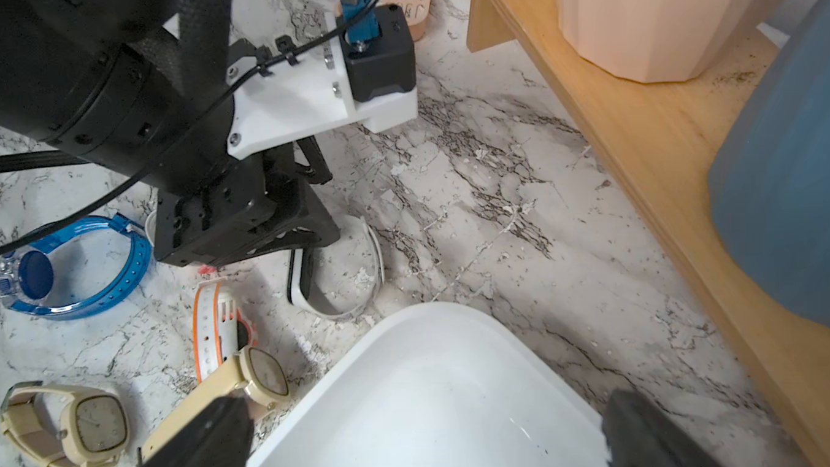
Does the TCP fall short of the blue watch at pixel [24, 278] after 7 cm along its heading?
yes
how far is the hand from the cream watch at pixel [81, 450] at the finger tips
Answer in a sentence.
Measured at the fingertips, my distance to the cream watch at pixel [81, 450] is 21.4 cm.
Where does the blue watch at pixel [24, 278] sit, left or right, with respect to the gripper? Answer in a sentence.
In this image, the blue watch at pixel [24, 278] sits on the gripper's left.
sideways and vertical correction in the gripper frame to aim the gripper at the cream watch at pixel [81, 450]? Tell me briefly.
You'd move 16.8 cm to the left and 11.5 cm down.
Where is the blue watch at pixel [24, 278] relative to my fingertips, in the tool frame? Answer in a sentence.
Move 24.2 cm to the left, 7.4 cm down and 13.9 cm forward.
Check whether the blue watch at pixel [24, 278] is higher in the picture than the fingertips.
Yes.
